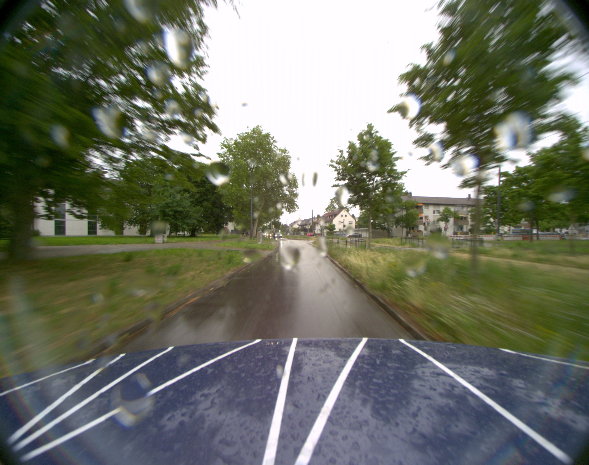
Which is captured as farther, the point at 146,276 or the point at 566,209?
the point at 566,209

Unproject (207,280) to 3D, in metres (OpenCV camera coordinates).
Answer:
(-2.88, 1.50, 6.77)

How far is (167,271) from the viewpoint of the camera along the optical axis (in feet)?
23.4

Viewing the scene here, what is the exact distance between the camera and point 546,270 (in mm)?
8484

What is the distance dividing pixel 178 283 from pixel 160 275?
1128mm

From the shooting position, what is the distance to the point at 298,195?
43.6m

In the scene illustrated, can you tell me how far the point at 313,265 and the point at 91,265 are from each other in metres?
8.55

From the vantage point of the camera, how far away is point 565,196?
34.1 ft

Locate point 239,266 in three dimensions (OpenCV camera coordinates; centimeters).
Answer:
(-259, 147, 950)

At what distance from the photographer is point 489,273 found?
186 inches

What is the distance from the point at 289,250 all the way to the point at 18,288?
51.1 feet

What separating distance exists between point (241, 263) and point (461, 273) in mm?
8493

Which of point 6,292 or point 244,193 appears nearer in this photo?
point 6,292

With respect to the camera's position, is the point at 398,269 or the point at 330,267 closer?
the point at 398,269

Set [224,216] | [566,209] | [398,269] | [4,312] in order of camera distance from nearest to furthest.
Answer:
1. [4,312]
2. [398,269]
3. [566,209]
4. [224,216]

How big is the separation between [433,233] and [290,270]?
5462cm

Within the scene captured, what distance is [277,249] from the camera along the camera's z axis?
20.8 m

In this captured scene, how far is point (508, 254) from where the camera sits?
491 inches

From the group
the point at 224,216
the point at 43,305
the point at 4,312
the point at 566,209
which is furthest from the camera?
the point at 224,216

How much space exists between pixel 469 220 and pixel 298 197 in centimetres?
4650

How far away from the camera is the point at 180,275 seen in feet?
22.9

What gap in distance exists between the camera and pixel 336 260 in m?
10.2

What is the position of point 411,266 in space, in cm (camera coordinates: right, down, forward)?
(373, 101, 664)
